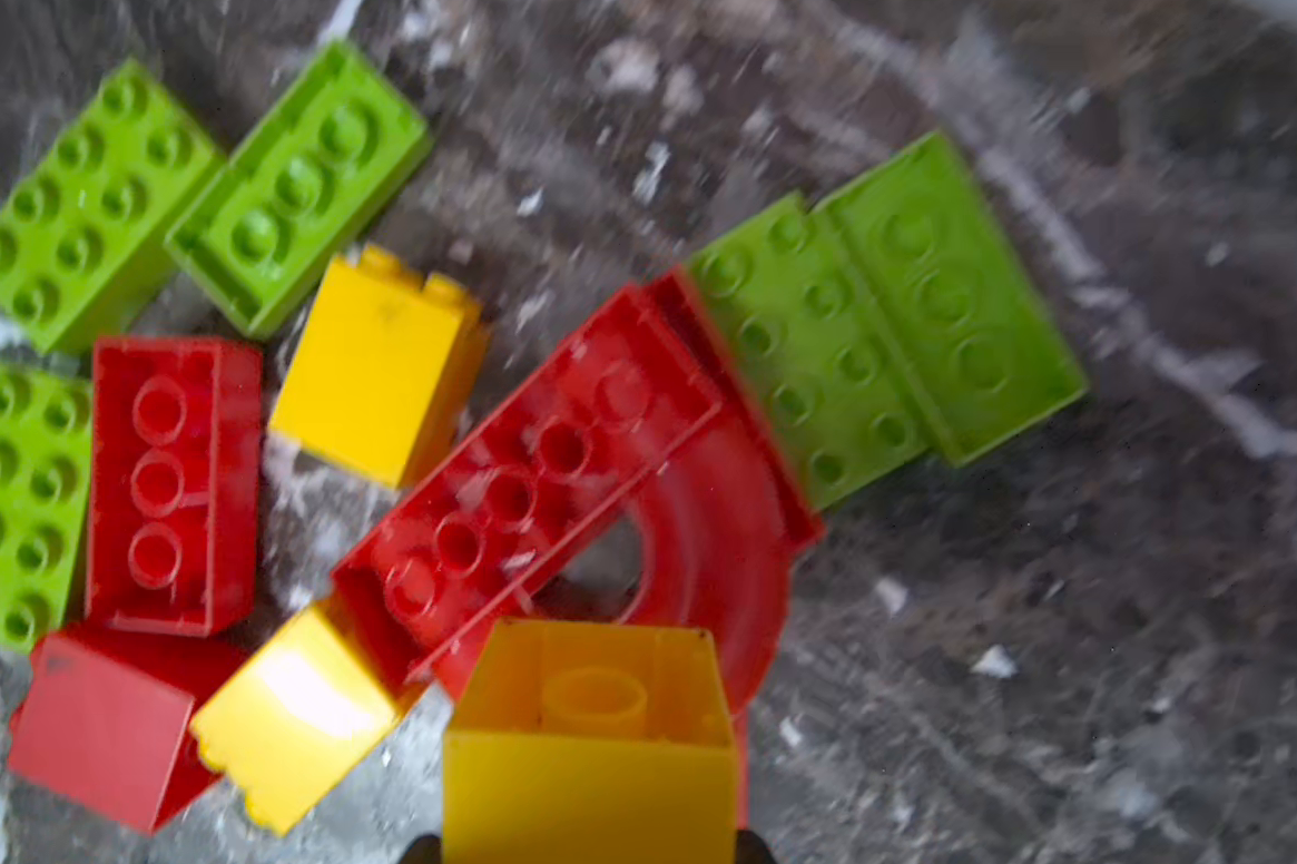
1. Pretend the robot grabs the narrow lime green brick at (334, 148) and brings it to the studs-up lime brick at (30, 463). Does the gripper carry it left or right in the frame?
left
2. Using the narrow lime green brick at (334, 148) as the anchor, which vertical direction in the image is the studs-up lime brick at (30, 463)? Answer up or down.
down
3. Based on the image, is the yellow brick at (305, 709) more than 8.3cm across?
no
